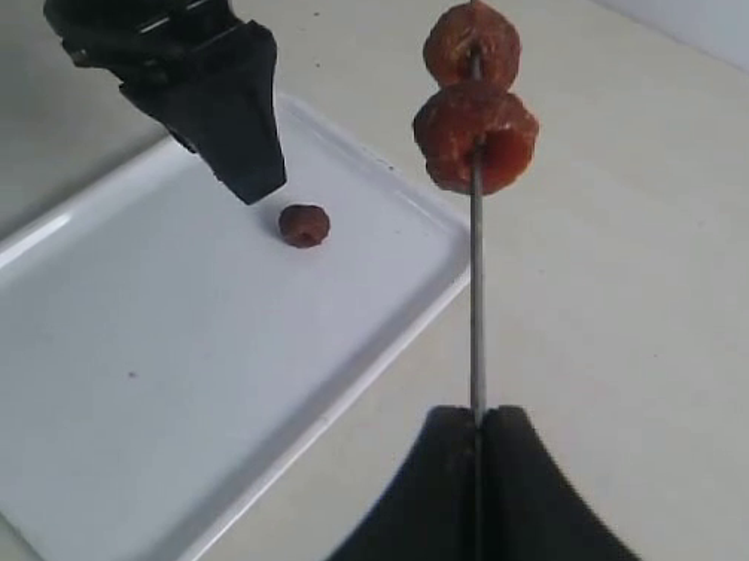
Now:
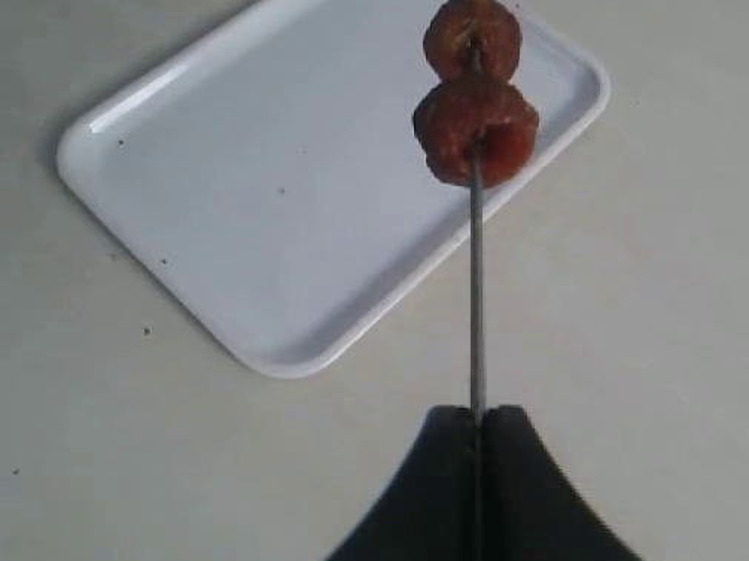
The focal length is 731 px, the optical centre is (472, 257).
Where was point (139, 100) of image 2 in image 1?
out of view
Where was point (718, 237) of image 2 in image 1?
[596, 399]
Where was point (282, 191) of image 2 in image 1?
[132, 375]
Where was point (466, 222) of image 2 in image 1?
[335, 400]
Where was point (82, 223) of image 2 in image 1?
out of view
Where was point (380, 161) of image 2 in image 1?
[244, 335]
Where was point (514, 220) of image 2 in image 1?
[388, 393]
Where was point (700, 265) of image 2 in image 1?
[580, 431]
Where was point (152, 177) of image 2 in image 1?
out of view
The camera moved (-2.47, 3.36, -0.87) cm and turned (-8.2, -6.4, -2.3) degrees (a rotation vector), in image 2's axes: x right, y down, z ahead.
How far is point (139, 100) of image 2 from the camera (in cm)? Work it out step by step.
Match in image 1: out of view, so can't triangulate
Depth ~ 40.3 cm
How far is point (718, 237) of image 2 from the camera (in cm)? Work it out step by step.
Match in image 1: (596, 399)
Lens distortion: small
Without the rotation = (596, 399) rotated by (8.2, 6.4, 2.3) degrees = (675, 301)
Shift in y = 301 - 237 = 64 px
Pixels from centre = 301 - 257 = 44 px
Depth = (focal length * move down - pixels from centre * move ahead) / shift = (731 * 3.36 - 44 * (-0.87)) / 64 = (2456.16 - (-38.28)) / 64 = 2494.44 / 64 = 39.0 cm
